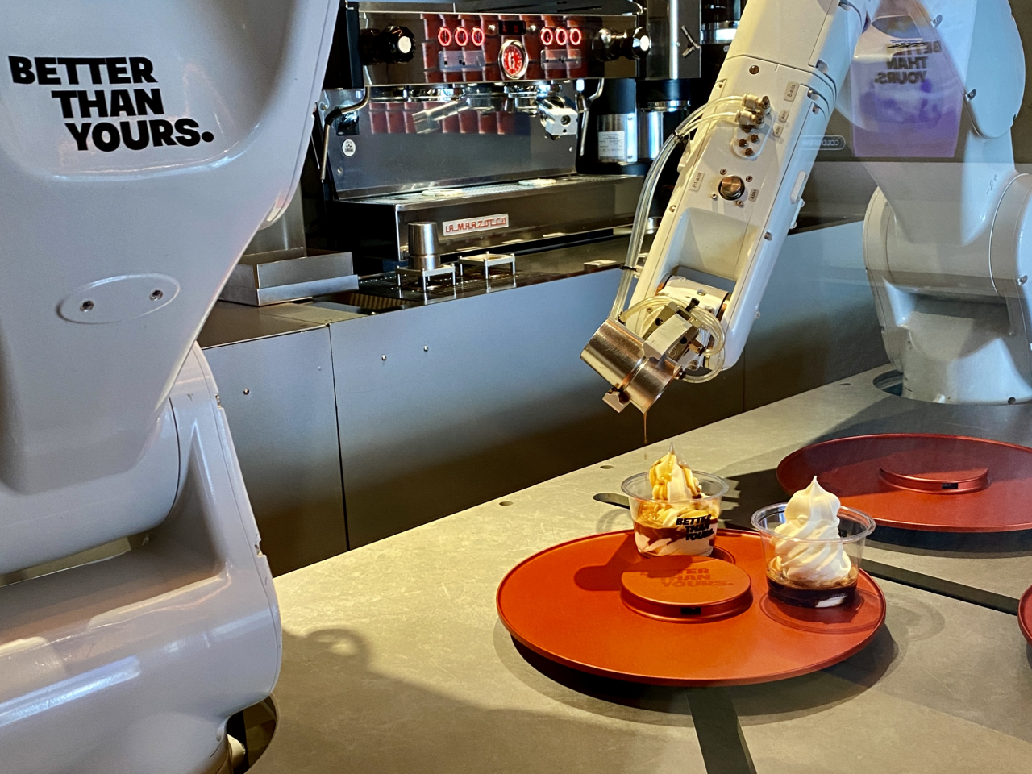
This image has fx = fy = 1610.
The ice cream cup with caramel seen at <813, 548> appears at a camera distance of 1.46 m.
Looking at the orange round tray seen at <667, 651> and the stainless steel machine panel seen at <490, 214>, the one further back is the stainless steel machine panel.
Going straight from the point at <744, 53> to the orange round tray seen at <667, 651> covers 0.62 m.
